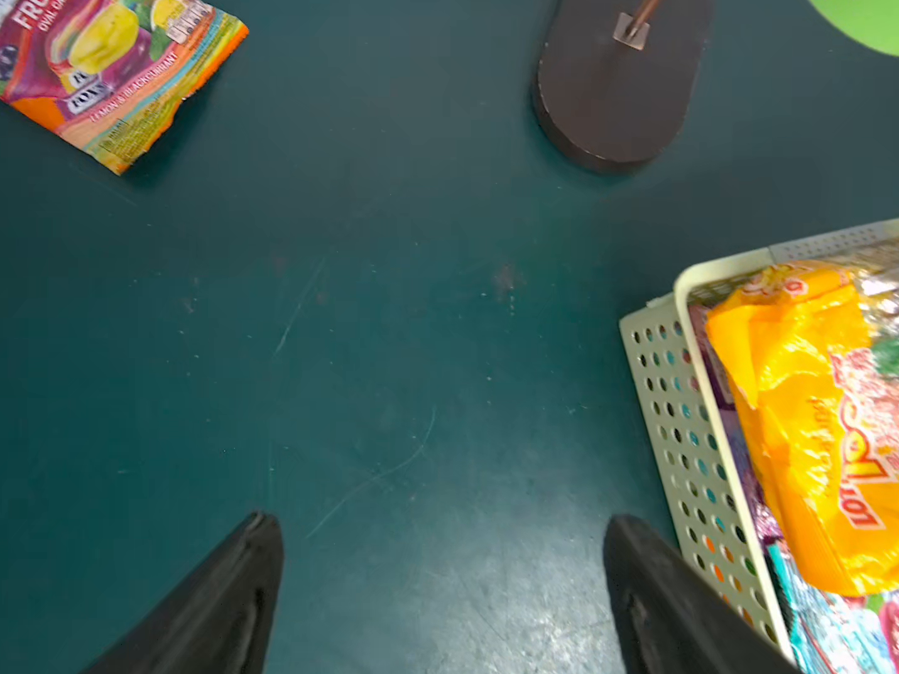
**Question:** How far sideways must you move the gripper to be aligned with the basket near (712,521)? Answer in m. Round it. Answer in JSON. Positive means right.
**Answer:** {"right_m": 0.15}

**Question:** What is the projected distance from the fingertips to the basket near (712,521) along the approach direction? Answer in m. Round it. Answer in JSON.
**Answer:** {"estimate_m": 0.10}

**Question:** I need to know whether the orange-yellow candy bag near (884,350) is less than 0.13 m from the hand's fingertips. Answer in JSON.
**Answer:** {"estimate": false}

